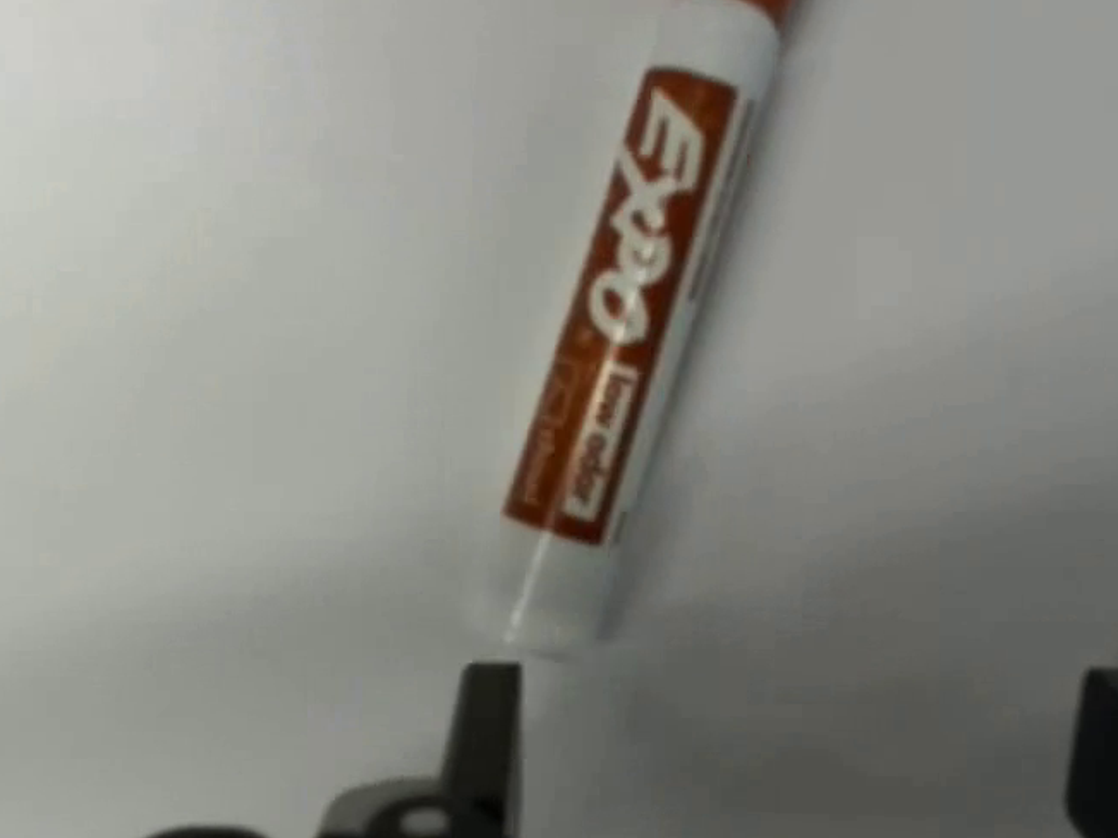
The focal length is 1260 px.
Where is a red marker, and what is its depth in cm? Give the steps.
Location: (639, 287)
Edge pixels: (573, 279), (698, 318)
Apparent size = sqrt((698 - 573)^2 + (318 - 279)^2) = 131 px
Physical size ≈ 1.8 cm
Distance from the camera = focal length * physical size / apparent size = 1260 * 1.8 / 131 = 17.3 cm
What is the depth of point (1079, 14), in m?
0.187
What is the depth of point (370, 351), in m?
0.181
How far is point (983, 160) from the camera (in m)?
0.189
